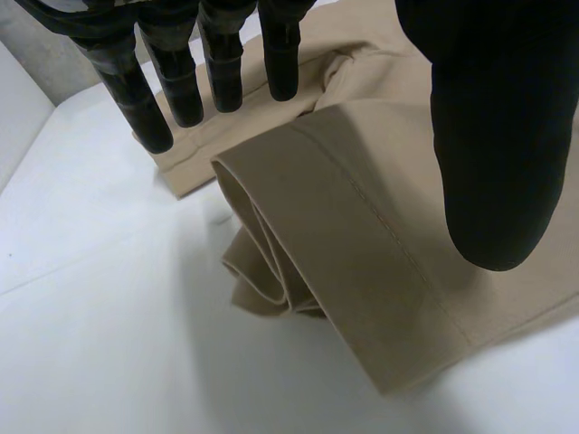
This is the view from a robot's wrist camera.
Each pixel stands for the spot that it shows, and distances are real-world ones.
Tell me how far it is between pixel x=26, y=89 and pixel x=71, y=123. 127 mm
Tell me whether pixel x=40, y=64 is closer to the camera than pixel x=71, y=138. Return a boolean. false
What's the range from the camera to pixel x=10, y=90? 539 mm
Which sits closer to the camera, pixel x=10, y=120 or pixel x=133, y=146, in this frame? pixel x=133, y=146
Along the viewing direction, how far away is pixel x=26, y=89? 588 mm
In this picture, how far from the camera is pixel x=71, y=123? 549 mm
